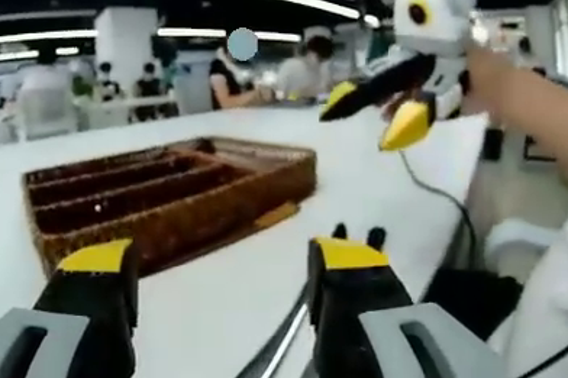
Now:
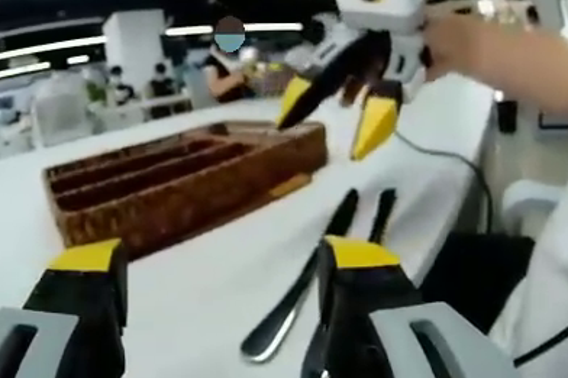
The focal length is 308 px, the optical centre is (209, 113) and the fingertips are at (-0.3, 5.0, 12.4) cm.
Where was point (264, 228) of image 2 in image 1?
[249, 260]
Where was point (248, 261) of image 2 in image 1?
[233, 298]
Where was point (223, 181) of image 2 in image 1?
[210, 210]
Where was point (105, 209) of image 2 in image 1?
[85, 235]
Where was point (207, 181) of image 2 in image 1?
[194, 209]
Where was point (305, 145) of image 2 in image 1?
[294, 173]
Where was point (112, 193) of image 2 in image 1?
[93, 213]
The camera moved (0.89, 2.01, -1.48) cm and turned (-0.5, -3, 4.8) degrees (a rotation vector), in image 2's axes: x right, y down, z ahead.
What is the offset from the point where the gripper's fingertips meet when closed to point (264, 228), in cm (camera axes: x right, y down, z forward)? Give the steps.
In image 1: (249, 260)
Lens distortion: too large to triangulate
Depth: about 25.5 cm
Right of the camera: about 4.9 cm
Down from the camera: about 10.1 cm
From the fingertips = (right, down, depth) - fingertips = (4.9, 10.1, 25.5) - (-0.3, 5.0, 12.4) = (5.2, 5.1, 13.1) cm
Between the fingers? no
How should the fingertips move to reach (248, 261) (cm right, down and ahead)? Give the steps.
In image 1: (233, 298)
Lens distortion: too large to triangulate
Depth: about 20.8 cm
Right of the camera: about 2.9 cm
Down from the camera: about 10.9 cm
From the fingertips = (right, down, depth) - fingertips = (2.9, 10.9, 20.8) - (-0.3, 5.0, 12.4) = (3.2, 5.9, 8.4) cm
Between the fingers? no
